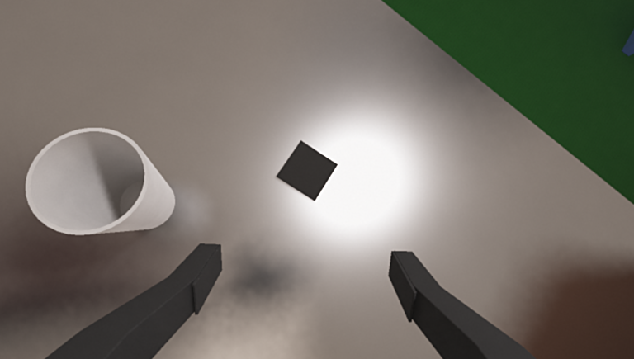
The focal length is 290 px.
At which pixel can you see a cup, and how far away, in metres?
(96, 185), 0.272 metres

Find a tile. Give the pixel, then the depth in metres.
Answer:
[307,170], 0.354 metres

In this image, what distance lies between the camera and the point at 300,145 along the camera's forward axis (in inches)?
14.19

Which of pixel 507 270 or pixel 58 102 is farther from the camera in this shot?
pixel 507 270

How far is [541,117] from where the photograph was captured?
53.42 inches

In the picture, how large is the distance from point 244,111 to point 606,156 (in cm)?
174.8

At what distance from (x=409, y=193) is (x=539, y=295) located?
0.684ft

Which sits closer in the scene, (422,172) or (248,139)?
(248,139)

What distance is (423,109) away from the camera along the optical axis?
0.408 m

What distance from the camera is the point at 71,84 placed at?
0.336 m

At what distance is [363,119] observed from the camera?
388 millimetres

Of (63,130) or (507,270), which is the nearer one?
(63,130)

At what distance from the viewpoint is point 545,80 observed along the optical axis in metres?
1.416

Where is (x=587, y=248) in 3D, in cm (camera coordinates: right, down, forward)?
(36.7, 9.4, 39.6)

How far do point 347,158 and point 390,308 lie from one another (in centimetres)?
18.6

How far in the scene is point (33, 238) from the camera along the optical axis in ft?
0.954

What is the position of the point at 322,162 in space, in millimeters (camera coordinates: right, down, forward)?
(7, -21, 360)

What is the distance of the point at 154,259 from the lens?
0.999 ft

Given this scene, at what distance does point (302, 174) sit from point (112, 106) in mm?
237
